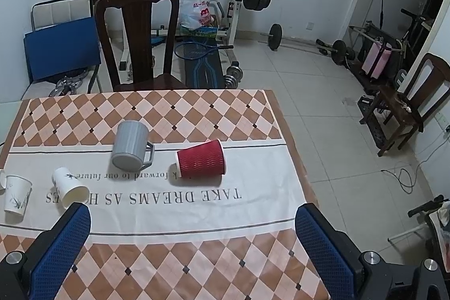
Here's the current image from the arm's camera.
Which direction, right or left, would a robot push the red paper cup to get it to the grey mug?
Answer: left
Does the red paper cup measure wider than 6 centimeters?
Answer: yes
